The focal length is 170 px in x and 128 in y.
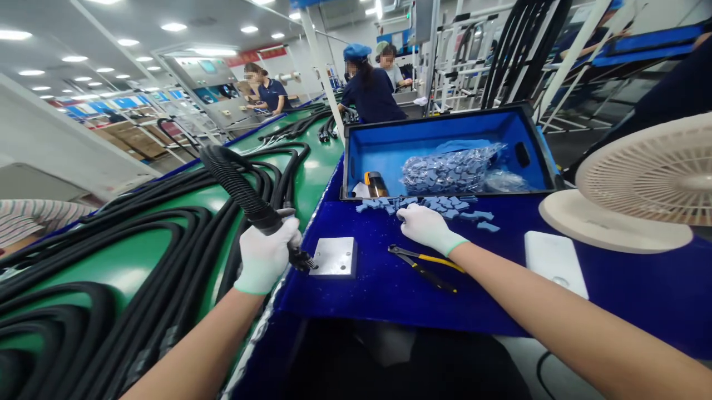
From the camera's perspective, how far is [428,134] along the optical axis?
2.418ft

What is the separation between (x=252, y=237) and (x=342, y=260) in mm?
188

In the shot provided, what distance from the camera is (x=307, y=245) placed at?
18.87 inches

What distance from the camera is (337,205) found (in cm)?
59.2

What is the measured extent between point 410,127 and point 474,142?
0.249 metres

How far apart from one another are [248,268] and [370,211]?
351mm

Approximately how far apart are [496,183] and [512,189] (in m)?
0.054

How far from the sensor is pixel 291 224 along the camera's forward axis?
294 millimetres

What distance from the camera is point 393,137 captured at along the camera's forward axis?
2.443 ft

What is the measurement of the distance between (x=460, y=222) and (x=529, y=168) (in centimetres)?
38.1

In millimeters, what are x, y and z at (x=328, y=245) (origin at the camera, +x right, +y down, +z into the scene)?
(-75, 141, 408)

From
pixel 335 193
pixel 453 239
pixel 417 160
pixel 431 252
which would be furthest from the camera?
pixel 335 193

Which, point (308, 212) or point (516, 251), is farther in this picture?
point (308, 212)

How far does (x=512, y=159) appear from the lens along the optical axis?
656 millimetres

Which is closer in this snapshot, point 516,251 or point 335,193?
point 516,251

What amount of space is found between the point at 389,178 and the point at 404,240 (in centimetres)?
40.2

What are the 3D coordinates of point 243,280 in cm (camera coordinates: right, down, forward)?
(-17.5, 15.9, 26.0)

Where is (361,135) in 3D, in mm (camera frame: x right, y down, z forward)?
(1, -369, 761)

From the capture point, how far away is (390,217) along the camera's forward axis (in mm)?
506

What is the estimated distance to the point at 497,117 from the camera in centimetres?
64.7

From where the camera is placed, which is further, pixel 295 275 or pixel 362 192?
pixel 362 192

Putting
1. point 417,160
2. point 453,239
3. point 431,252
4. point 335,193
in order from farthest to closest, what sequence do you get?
point 335,193 > point 417,160 > point 431,252 > point 453,239

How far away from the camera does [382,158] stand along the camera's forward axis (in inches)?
30.37
